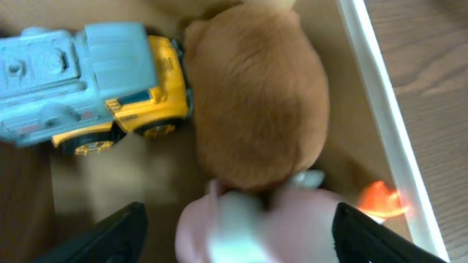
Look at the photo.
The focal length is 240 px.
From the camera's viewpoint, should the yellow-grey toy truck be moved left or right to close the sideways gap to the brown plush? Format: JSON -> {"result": "right"}
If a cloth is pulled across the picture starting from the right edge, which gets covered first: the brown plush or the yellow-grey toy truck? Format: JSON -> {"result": "the brown plush"}
